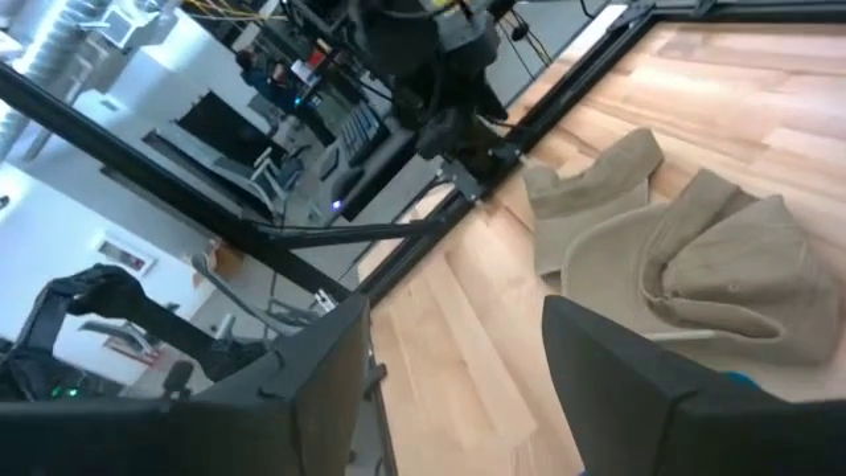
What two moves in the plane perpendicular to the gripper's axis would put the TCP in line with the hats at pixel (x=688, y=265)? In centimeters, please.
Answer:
23.7 cm right, 10.2 cm down
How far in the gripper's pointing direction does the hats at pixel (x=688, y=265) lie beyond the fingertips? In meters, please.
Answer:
~0.265 m
